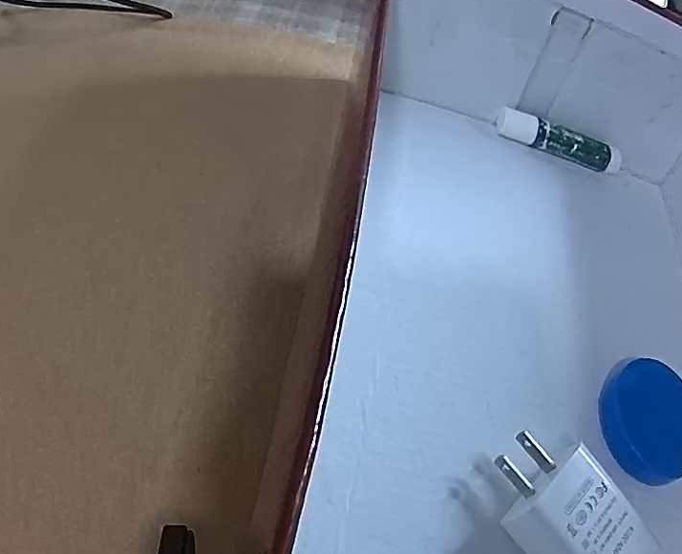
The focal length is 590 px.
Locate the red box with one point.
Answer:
(331, 349)

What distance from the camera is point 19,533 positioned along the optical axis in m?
0.15

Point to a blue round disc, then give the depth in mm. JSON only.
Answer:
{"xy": [649, 409], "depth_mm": 208}

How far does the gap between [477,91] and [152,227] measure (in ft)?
0.59

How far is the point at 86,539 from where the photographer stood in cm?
15.3

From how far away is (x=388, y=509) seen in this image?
178 mm

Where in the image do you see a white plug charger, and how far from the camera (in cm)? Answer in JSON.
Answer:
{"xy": [575, 516], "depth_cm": 16.5}

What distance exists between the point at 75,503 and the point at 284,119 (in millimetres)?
196

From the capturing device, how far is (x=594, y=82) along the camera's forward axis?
276 millimetres

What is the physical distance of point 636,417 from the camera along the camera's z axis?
0.671ft

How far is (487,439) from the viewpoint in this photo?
200 mm

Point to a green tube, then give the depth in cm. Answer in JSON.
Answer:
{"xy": [556, 138], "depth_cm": 29.2}

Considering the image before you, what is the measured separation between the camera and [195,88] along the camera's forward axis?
0.926ft

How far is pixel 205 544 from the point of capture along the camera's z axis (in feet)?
0.53

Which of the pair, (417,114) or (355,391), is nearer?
(355,391)

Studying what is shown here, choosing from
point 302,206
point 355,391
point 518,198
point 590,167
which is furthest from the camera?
point 590,167

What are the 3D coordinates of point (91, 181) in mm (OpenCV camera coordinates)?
(-105, -44, 235)

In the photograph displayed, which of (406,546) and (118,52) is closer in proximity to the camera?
(406,546)

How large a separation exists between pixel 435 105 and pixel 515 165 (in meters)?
0.05

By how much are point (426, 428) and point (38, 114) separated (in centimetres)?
23.1

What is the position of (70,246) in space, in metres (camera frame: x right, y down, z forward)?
(-0.105, -0.015, 0.214)
